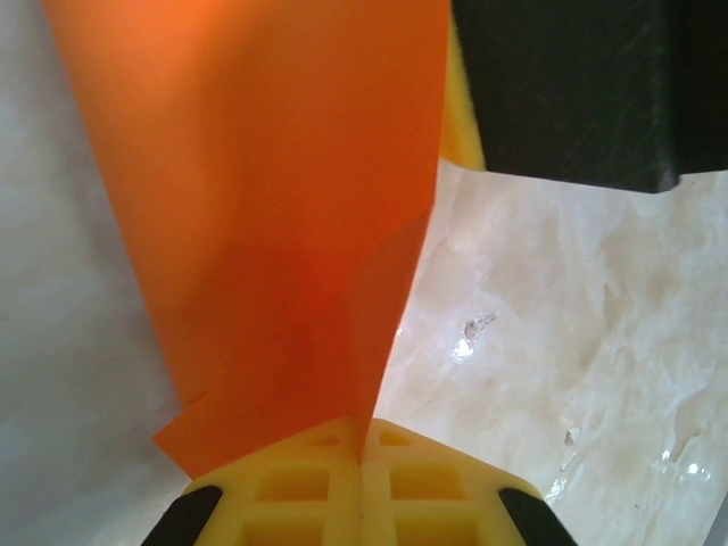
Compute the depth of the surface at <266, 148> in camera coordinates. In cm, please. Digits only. 9.6
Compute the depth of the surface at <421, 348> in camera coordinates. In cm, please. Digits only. 13.1
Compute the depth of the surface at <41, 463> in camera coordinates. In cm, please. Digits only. 8.4
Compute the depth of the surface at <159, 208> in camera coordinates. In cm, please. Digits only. 8.9
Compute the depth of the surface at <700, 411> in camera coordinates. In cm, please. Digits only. 23.3
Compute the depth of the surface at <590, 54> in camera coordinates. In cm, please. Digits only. 6.7
